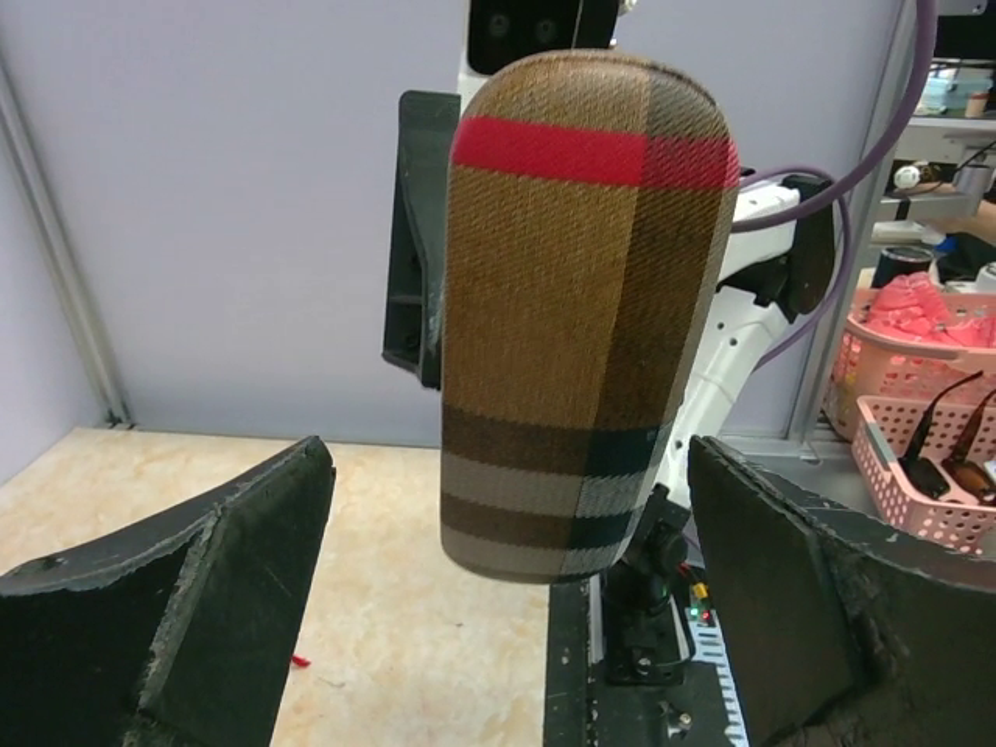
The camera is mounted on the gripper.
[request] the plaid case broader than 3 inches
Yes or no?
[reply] no
